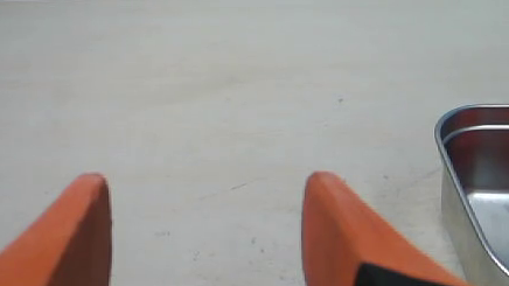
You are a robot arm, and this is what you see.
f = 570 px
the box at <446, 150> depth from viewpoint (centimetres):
36
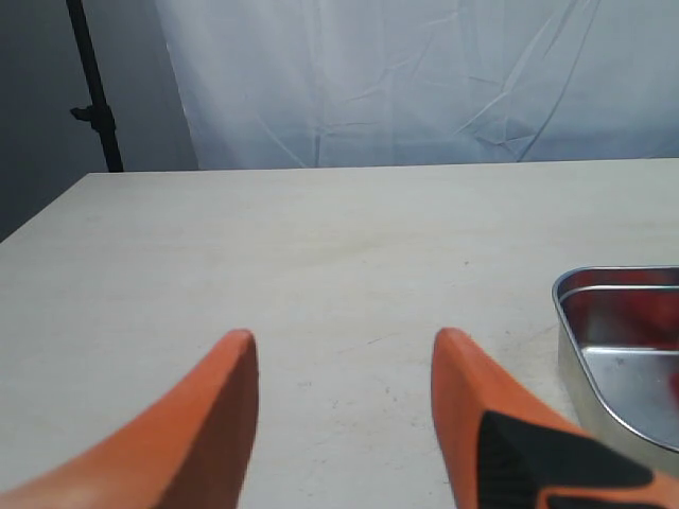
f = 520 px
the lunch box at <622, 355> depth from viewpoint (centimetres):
37
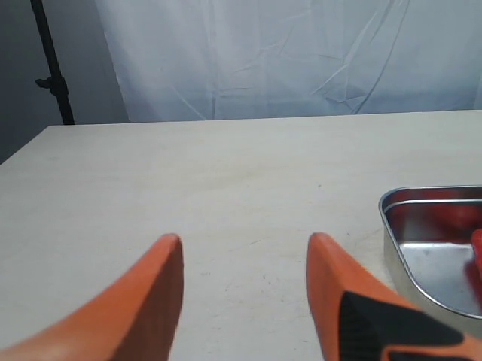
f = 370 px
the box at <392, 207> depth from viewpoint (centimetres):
37
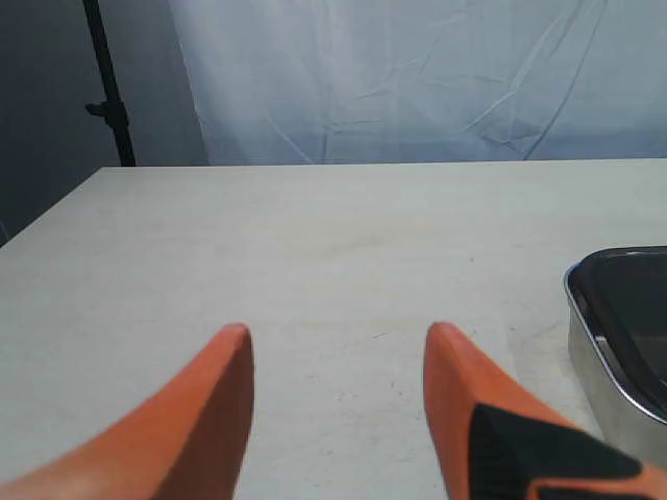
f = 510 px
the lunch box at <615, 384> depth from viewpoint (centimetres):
26
